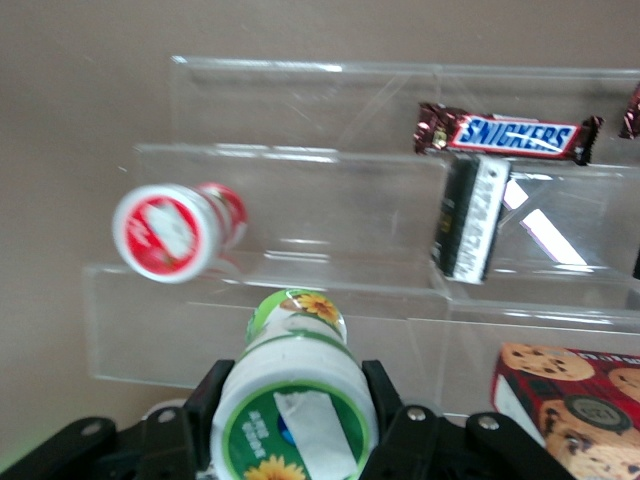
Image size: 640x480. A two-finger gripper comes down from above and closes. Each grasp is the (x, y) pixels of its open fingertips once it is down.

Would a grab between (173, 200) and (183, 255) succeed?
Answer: No

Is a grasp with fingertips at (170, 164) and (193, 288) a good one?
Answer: Yes

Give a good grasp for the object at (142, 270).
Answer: [[163, 167], [207, 286]]

